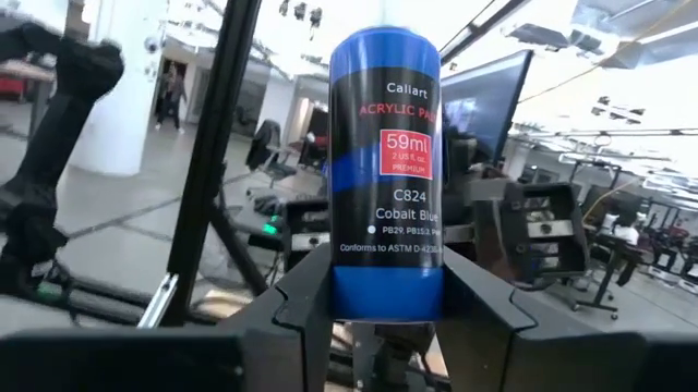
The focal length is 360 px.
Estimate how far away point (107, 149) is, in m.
3.954
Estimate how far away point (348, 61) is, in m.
0.097
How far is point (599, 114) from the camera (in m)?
4.635
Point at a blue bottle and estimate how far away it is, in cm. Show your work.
Location: (386, 172)
Opposite edges: (386, 26), (386, 321)
Size in pixels = 321 - 26 = 295 px
Physical size ~ 7.6 cm
Distance from the camera = focal length * physical size / size in pixels = 360 * 7.6 / 295 = 9.3 cm
